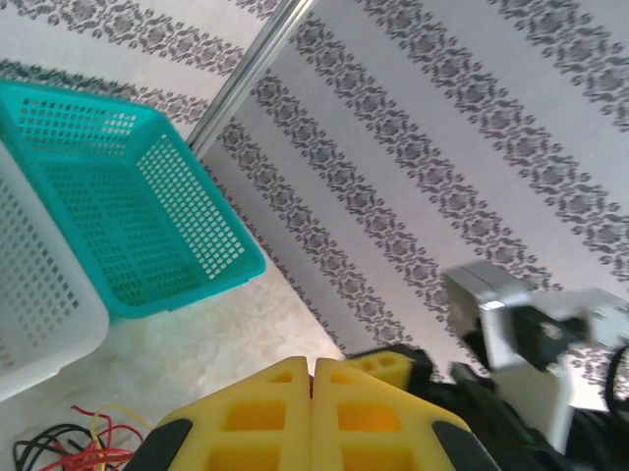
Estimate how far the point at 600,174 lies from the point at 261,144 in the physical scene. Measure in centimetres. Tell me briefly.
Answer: About 60.4 centimetres, straight-line.
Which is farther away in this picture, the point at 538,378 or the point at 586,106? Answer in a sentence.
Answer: I think the point at 586,106.
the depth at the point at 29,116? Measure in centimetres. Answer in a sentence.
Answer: It's roughly 50.7 centimetres from the lens.
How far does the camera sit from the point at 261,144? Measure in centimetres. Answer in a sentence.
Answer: Its depth is about 83.2 centimetres.
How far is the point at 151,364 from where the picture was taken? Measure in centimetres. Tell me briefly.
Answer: 47.9 centimetres.
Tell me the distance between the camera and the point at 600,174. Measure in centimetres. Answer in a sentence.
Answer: The point at 600,174 sits about 56.7 centimetres away.
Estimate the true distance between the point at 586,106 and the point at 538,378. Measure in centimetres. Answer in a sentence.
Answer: The distance is about 55.4 centimetres.
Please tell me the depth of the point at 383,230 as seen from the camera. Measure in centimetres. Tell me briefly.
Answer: Estimated at 74.0 centimetres.
